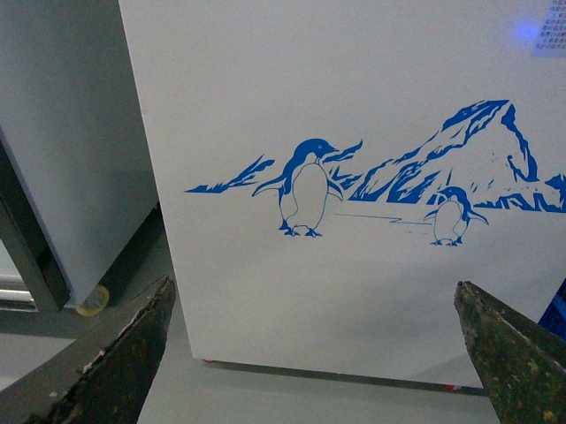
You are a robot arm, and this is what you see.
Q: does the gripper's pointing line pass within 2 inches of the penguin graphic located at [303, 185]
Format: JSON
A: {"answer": false}
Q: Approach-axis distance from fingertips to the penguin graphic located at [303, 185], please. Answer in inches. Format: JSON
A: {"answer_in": 11.4}
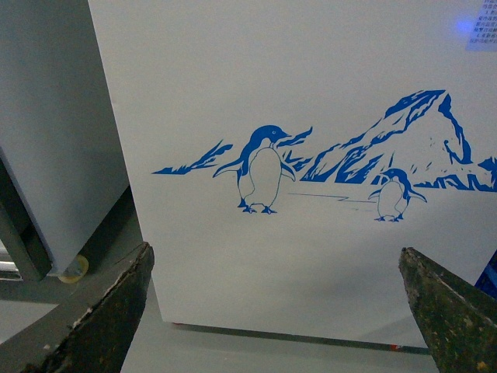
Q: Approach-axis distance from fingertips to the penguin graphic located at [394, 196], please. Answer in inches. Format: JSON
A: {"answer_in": 9.7}
